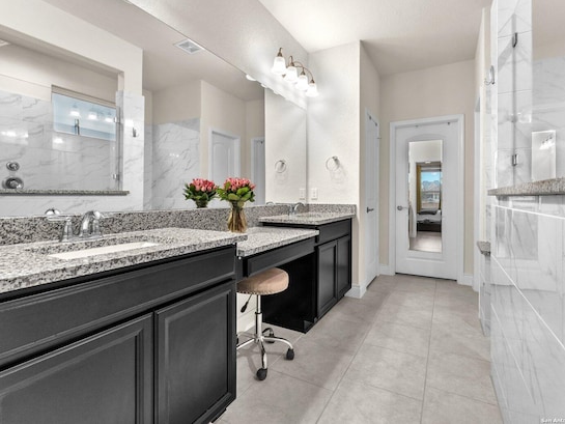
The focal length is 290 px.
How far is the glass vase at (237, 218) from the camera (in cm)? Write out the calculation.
Opposite edges: (237, 204), (237, 232)
True size ~ 19.4 cm
Size in pixels = 232 - 204 = 28 px
Distance = focal length * true size / size in pixels = 290 * 19.4 / 28 = 200.9 cm
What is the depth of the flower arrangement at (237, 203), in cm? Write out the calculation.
Opposite edges: (236, 177), (236, 232)
True size ~ 37.2 cm
Size in pixels = 232 - 177 = 55 px
Distance = focal length * true size / size in pixels = 290 * 37.2 / 55 = 196.1 cm
